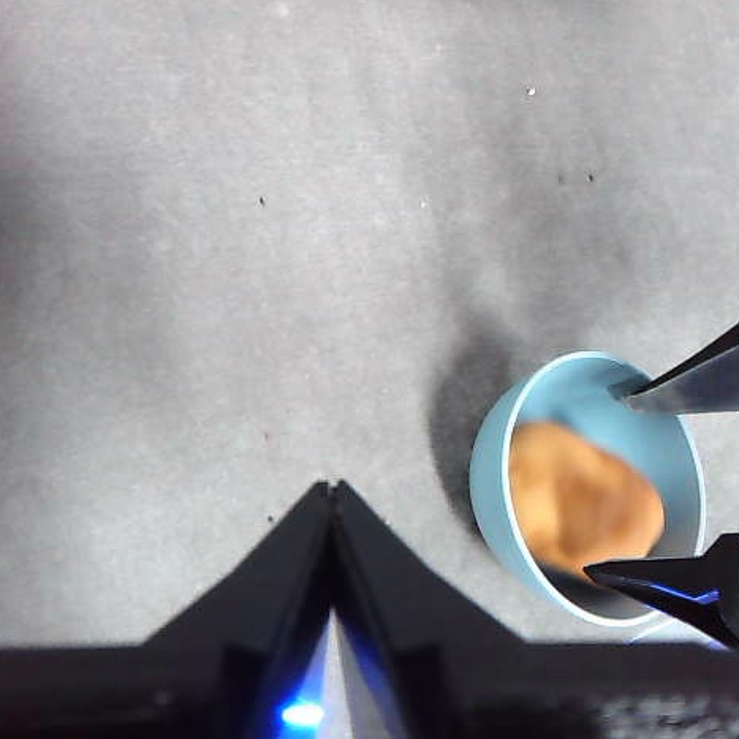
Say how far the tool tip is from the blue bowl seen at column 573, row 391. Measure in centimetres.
26.1 cm
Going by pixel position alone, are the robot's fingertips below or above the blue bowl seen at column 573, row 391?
below
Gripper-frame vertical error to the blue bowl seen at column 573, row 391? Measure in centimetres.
down by 6.8 cm
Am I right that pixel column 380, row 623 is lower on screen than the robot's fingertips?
yes
